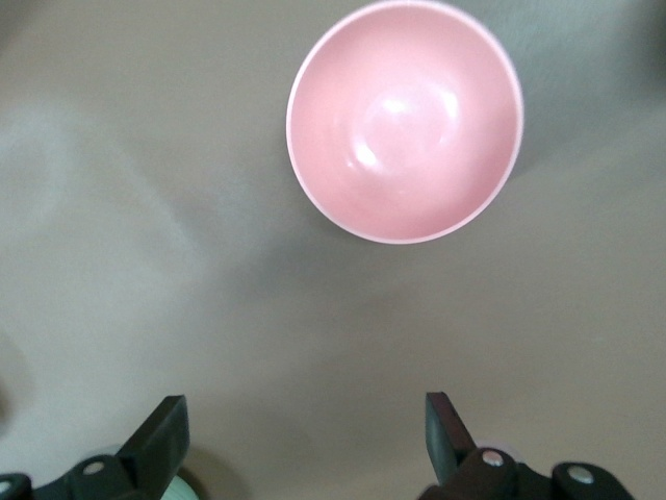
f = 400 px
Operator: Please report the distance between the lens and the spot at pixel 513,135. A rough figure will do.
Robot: About 9 inches.
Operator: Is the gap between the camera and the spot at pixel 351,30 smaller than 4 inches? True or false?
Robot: false
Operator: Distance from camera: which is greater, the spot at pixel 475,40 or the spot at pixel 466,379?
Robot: Probably the spot at pixel 466,379.
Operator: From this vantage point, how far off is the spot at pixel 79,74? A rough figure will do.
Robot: Estimated at 13 inches.
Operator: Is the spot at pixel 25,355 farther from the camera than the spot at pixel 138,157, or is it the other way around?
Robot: Probably the spot at pixel 25,355.
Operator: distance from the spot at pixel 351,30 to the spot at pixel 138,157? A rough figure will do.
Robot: Approximately 8 inches.
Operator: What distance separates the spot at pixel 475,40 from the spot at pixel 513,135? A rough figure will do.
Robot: Best guess: 2 inches.
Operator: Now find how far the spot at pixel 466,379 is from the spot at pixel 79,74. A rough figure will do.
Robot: Approximately 16 inches.
